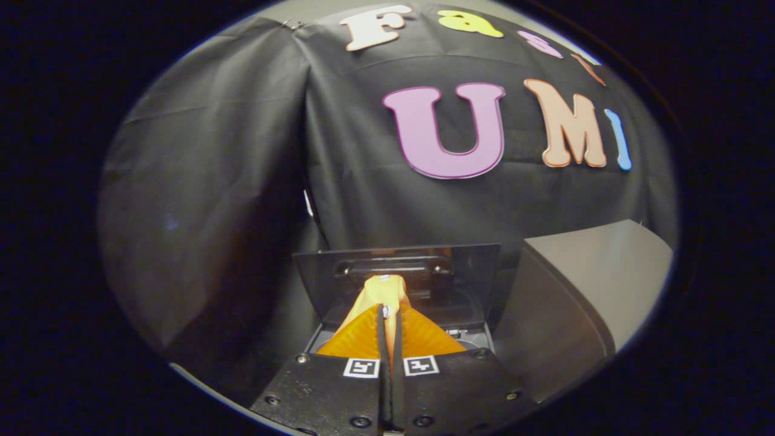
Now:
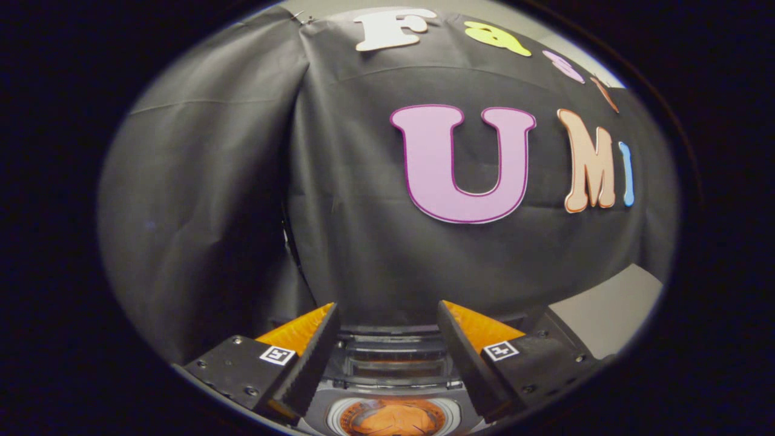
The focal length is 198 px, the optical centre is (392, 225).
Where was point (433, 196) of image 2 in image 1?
[424, 158]
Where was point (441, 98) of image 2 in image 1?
[422, 82]
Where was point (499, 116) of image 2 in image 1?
[470, 90]
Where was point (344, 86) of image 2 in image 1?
[342, 80]
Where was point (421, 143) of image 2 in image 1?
[408, 118]
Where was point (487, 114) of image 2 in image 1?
[460, 89]
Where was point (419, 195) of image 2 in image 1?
[412, 158]
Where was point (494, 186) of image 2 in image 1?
[475, 146]
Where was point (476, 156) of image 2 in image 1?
[455, 123]
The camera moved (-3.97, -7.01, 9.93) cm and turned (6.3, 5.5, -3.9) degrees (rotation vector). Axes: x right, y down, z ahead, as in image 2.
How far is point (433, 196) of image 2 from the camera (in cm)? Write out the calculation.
Match in image 1: (424, 158)
Lens distortion: too large to triangulate
Estimated depth ≈ 40.6 cm
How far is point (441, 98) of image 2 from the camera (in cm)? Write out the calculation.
Match in image 1: (422, 82)
Lens distortion: too large to triangulate
Estimated depth ≈ 33.0 cm
